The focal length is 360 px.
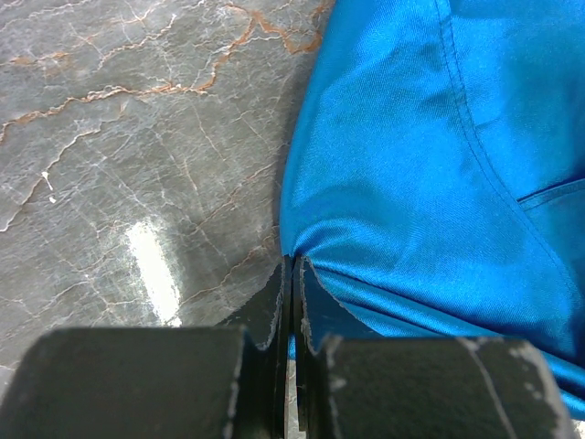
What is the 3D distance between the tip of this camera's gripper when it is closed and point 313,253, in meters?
0.01

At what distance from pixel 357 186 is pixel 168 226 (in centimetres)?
8.2

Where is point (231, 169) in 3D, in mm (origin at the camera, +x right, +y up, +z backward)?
(-27, 21, -147)

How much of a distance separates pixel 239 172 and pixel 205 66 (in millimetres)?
44

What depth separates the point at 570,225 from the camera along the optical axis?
0.18 meters

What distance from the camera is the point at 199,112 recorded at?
0.467 ft

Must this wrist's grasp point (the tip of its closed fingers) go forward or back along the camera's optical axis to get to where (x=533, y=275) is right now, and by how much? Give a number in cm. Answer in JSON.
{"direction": "forward", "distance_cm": 2.8}

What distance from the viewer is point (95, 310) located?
13.9 centimetres

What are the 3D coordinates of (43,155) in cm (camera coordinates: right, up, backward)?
(-9.4, 2.4, -13.1)

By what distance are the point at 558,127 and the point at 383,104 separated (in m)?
0.10

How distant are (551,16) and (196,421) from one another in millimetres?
226

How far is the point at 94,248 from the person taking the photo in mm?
138

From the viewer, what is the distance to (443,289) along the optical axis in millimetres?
166

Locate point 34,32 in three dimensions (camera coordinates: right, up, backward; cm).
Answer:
(-9.5, 6.8, -12.8)

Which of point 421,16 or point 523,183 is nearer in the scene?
point 421,16

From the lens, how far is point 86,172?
13.5cm

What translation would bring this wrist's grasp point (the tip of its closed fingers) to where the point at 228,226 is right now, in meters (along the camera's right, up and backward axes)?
(-0.027, 0.016, 0.001)

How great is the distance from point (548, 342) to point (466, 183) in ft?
0.30

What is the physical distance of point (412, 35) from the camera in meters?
0.16

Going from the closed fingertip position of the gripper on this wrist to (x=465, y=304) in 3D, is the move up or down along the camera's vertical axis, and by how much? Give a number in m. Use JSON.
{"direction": "down", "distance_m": 0.021}

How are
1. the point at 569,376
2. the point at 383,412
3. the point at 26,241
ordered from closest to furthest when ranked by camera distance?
the point at 383,412 → the point at 26,241 → the point at 569,376

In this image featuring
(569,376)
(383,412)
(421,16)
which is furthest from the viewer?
(569,376)

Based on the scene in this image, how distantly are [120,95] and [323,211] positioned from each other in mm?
92

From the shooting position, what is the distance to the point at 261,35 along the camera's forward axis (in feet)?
0.48

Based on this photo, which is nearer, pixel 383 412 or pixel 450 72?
pixel 383 412

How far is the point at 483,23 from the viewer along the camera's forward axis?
0.545ft

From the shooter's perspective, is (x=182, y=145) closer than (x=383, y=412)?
No
